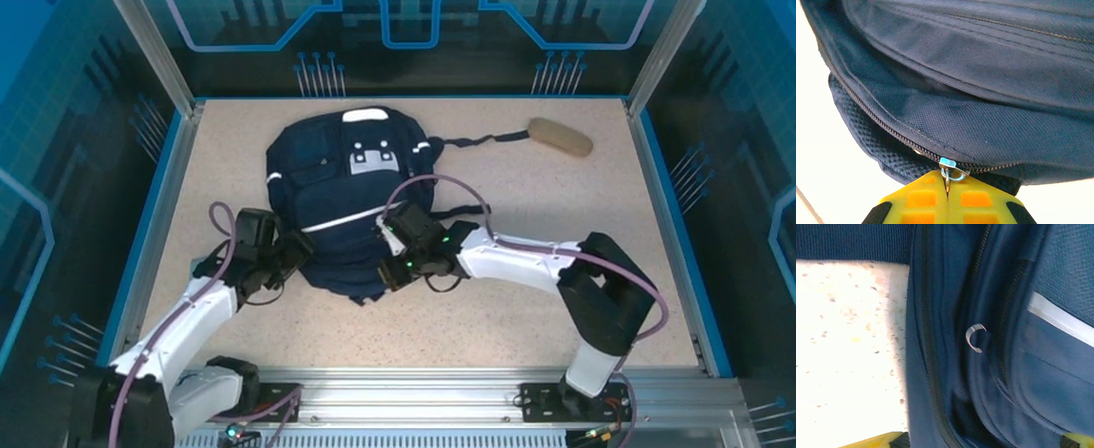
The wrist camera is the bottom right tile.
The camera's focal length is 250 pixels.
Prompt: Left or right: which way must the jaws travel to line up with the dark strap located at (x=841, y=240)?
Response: Pretty sure it's left.

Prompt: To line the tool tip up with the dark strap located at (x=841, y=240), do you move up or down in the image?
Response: Up, in its own frame.

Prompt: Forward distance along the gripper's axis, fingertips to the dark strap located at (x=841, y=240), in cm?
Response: Around 6.9 centimeters to go.

